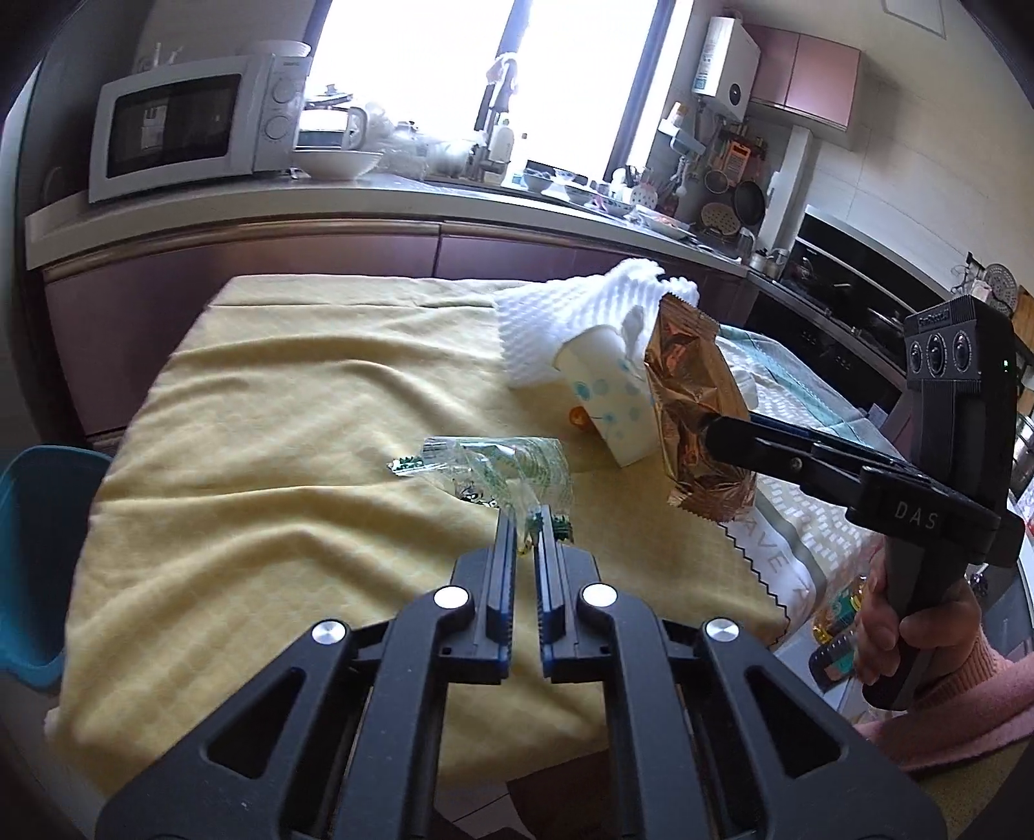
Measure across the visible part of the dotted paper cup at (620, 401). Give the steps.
Physical span ≈ 8.1 cm
Edges: (577, 335), (654, 453)
Span in the image = √((654 - 577)² + (453 - 335)²) = 141 px
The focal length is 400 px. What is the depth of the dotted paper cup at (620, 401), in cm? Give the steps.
Distance from the camera = focal length × physical span / span in the image = 400 × 8.1 / 141 = 23.0 cm
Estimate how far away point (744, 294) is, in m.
1.40
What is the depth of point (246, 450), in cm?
17.0
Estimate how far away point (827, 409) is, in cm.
46.8
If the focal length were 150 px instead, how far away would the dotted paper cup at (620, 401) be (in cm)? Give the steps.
Distance from the camera = focal length × physical span / span in the image = 150 × 8.1 / 141 = 8.6 cm
